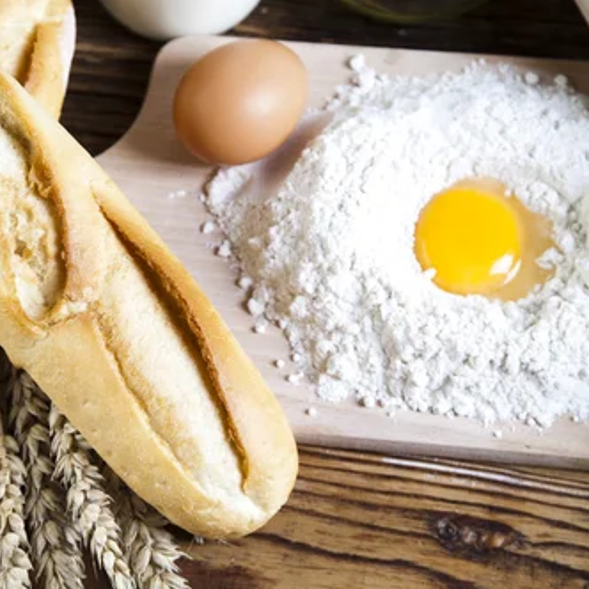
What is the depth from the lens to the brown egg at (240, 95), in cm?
68.6
